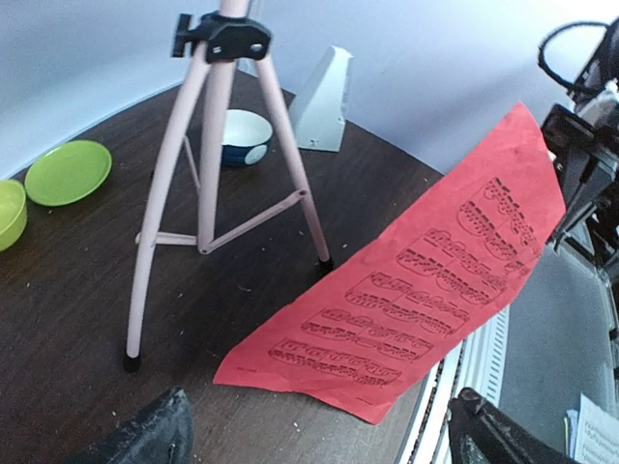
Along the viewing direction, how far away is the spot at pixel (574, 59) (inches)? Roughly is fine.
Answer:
Roughly 18 inches.
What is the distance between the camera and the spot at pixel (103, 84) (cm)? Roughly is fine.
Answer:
Roughly 48 centimeters.
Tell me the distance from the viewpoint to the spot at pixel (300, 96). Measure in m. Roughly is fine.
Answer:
0.58 meters, roughly.
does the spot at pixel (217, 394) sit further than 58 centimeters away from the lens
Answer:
no
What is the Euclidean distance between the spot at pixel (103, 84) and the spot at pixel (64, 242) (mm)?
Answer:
Somewhere around 339 millimeters.
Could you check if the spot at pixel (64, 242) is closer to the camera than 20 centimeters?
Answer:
no
